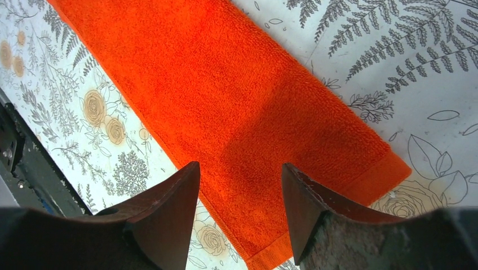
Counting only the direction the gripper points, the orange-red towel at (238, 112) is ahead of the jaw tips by 0.044 m.
